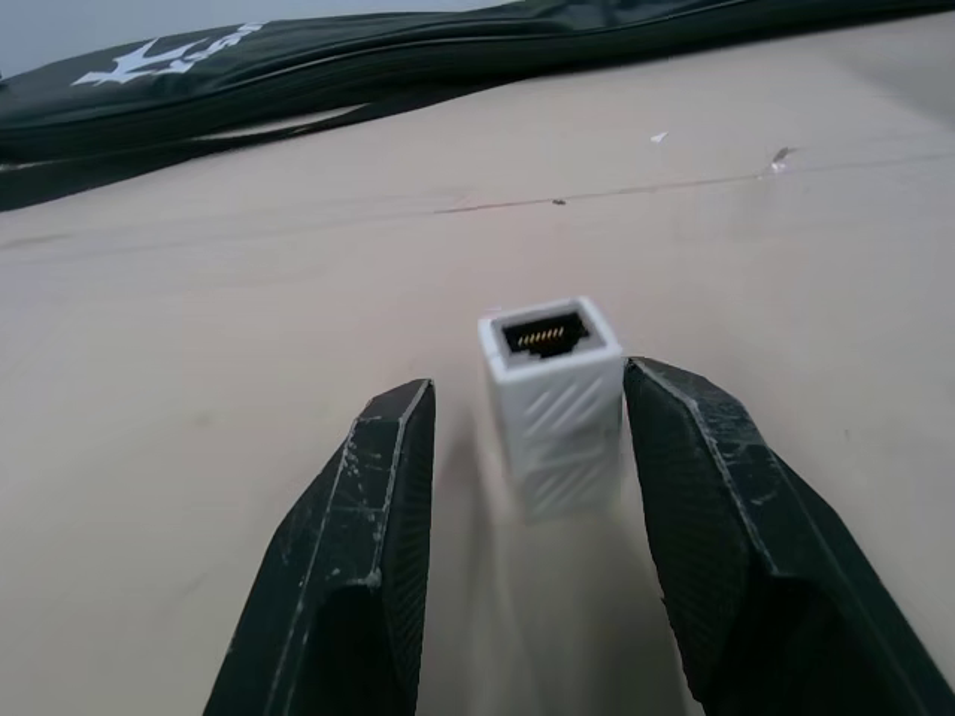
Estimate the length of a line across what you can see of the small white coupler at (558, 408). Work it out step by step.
Actual span ≈ 2.2 cm
Endpoints: (498, 421), (621, 395)
Apparent span = √((621 − 498)² + (421 − 395)²) = 126 px
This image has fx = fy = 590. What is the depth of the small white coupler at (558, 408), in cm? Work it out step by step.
Depth = focal length × actual span / apparent span = 590 × 2.2 / 126 = 10.3 cm
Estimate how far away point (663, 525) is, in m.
0.09
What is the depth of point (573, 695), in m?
0.07
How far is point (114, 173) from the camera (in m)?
0.31
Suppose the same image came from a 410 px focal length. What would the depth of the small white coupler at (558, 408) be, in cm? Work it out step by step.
Depth = focal length × actual span / apparent span = 410 × 2.2 / 126 = 7.2 cm
